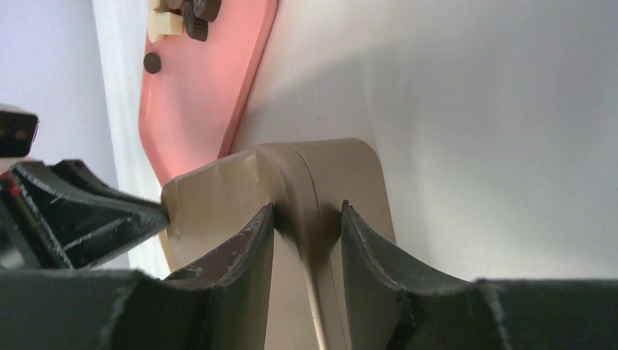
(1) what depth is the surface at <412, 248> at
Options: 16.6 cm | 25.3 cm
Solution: 16.6 cm
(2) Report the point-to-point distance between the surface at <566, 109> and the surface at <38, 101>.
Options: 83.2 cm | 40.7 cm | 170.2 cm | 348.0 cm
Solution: 83.2 cm
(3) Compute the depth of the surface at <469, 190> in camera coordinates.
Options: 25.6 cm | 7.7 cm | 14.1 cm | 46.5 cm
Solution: 14.1 cm
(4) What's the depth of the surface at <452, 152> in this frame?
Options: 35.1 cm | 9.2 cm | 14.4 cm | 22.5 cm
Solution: 14.4 cm
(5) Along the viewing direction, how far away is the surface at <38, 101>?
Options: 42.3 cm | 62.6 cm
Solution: 62.6 cm
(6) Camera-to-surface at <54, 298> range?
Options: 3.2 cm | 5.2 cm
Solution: 3.2 cm
